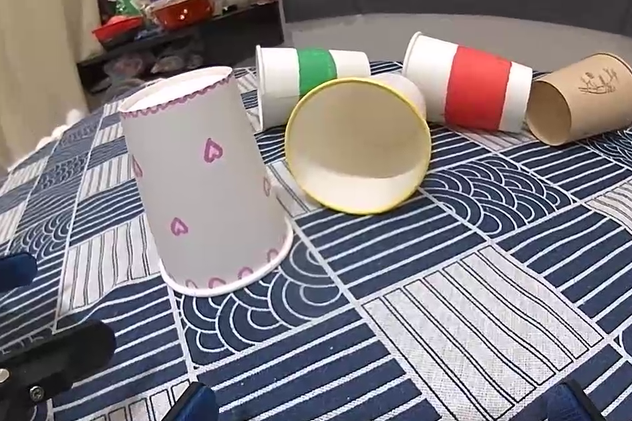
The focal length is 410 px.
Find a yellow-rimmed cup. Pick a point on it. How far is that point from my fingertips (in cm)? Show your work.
Where the fingertips would meet: at (380, 383), depth: about 12.9 cm
Yellow-rimmed cup: at (358, 138), depth: about 19.7 cm
Forward = object depth - fingertip depth = 19.7 - 12.9 = 6.8 cm
Right of the fingertips: about -1.0 cm
Down from the fingertips: about -10.2 cm
Total distance = sqrt(forward^2 + right^2 + down^2) = sqrt(6.8^2 + (-1.0)^2 + (-10.2)^2) = 12.3 cm
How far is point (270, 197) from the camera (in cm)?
18.5
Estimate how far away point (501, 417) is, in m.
0.126
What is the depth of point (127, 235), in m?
0.224
